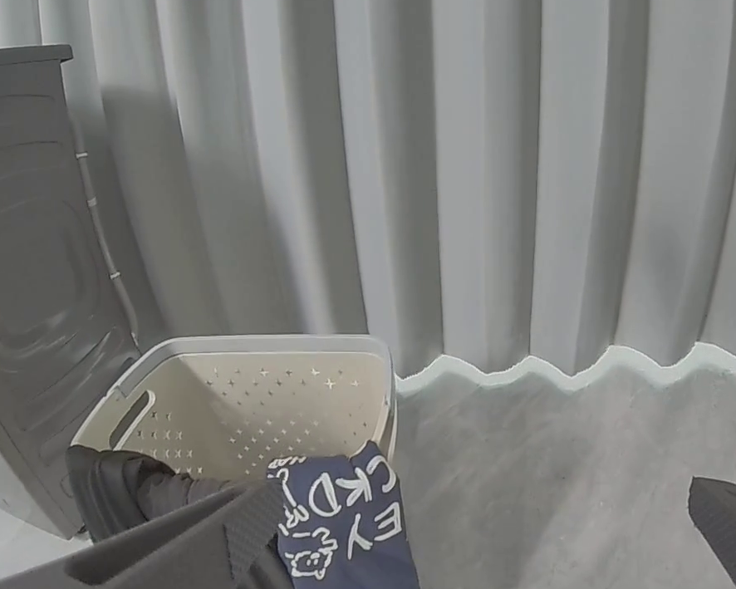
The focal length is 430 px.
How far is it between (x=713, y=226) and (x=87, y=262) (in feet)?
4.160

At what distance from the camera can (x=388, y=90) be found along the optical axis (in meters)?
0.735

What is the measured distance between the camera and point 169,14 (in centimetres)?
75.1

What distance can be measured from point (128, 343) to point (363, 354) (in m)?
0.607

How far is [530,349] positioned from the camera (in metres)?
0.990

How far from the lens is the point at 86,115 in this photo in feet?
2.791

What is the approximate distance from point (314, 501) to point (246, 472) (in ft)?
1.519

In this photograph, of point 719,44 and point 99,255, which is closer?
point 719,44

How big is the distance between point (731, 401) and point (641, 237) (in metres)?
0.446

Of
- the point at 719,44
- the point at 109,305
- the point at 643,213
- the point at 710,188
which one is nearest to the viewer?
the point at 719,44

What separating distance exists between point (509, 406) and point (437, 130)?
61.0 cm

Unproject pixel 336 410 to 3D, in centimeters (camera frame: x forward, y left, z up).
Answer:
(66.5, 5.1, -17.7)

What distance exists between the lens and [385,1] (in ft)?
2.172

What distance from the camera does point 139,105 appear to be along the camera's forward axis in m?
0.902

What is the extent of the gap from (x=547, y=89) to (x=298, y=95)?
47.0cm

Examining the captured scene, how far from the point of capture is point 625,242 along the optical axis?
814 millimetres

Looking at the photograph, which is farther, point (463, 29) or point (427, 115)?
point (427, 115)

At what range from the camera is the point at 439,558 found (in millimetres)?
631

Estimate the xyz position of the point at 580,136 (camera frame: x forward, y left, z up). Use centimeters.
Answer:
(69.8, -38.0, 29.3)

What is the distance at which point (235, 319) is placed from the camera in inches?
41.49

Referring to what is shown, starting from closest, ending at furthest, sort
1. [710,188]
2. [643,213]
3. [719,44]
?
[719,44]
[710,188]
[643,213]

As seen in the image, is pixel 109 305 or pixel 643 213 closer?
pixel 643 213

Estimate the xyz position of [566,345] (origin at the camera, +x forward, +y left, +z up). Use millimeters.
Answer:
(899, -439, -120)
